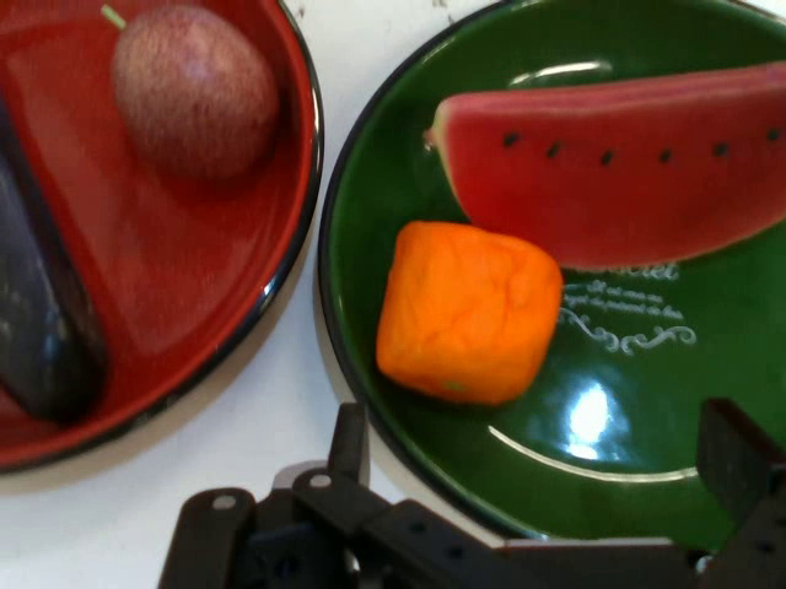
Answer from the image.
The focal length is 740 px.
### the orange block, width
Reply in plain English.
Somewhere near 57 millimetres.

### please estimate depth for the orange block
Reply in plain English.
233 millimetres from the camera.

